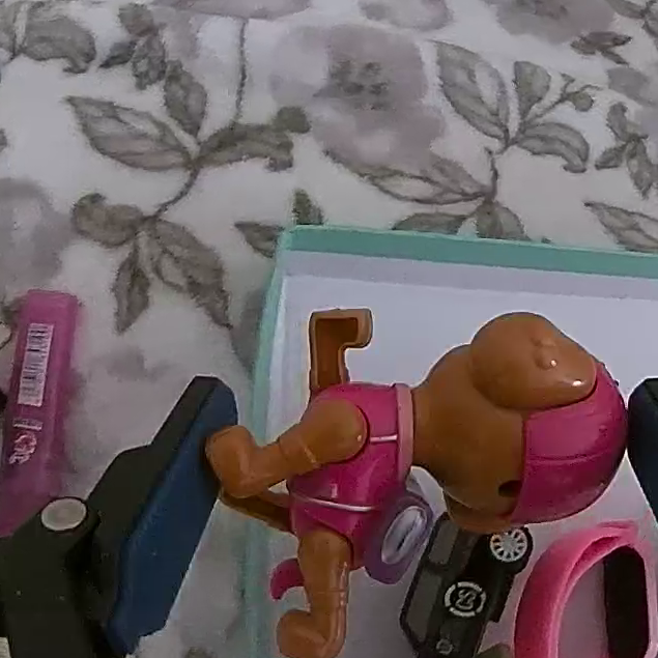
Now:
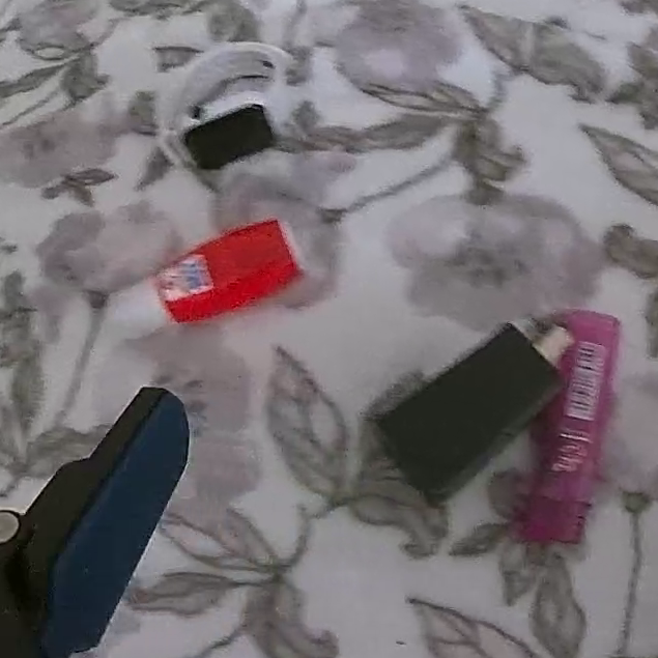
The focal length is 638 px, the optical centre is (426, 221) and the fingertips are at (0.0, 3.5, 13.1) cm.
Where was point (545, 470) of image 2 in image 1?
[7, 463]
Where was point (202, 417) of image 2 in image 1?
out of view
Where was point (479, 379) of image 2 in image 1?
out of view
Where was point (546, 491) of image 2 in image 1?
[11, 485]
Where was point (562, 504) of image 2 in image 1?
[20, 497]
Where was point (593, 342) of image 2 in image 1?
[43, 322]
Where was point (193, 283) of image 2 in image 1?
out of view
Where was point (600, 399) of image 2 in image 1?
[53, 382]
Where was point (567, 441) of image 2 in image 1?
[20, 431]
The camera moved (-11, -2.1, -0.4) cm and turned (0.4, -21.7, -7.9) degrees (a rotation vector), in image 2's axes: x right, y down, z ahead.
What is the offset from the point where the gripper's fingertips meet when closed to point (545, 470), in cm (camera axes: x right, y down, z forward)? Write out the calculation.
Same point in image 1: (7, 463)
Lens distortion: too large to triangulate
Depth by eye ≈ 19.3 cm
Right of the camera ≈ 3.9 cm
Down from the camera ≈ 8.1 cm
Offset = (right, down, depth) - fingertips = (3.9, 8.1, 19.3) - (0.0, 3.5, 13.1) = (3.9, 4.6, 6.2) cm
Would the fingertips close on that exact spot? no
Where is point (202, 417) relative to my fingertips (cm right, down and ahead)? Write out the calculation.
Same point in image 1: out of view, so can't triangulate
Depth by eye ≈ 21.1 cm
Right of the camera ≈ -8.0 cm
Down from the camera ≈ 7.0 cm
Offset = (right, down, depth) - fingertips = (-8.0, 7.0, 21.1) - (0.0, 3.5, 13.1) = (-8.0, 3.5, 8.0) cm
Would the fingertips close on that exact spot? no
